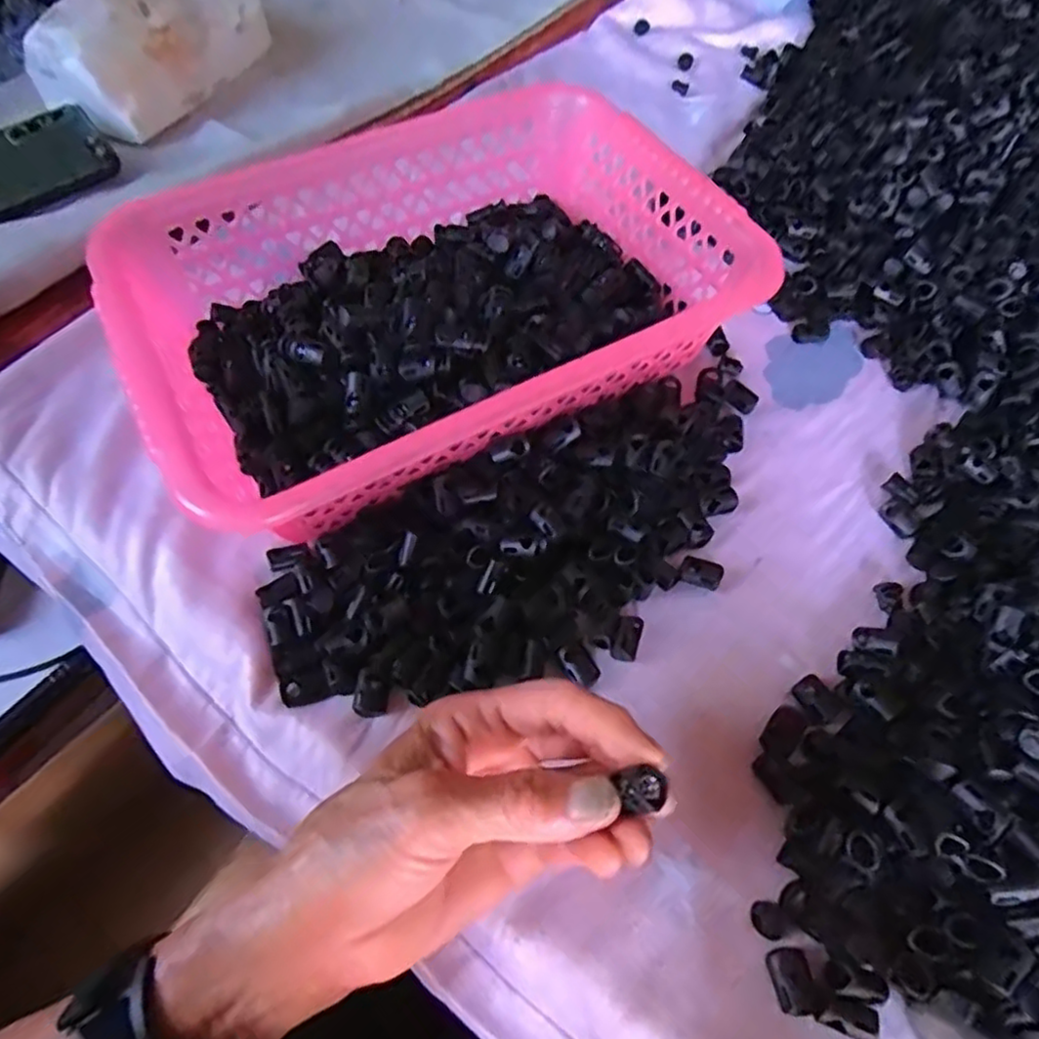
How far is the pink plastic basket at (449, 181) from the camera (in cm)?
36.6
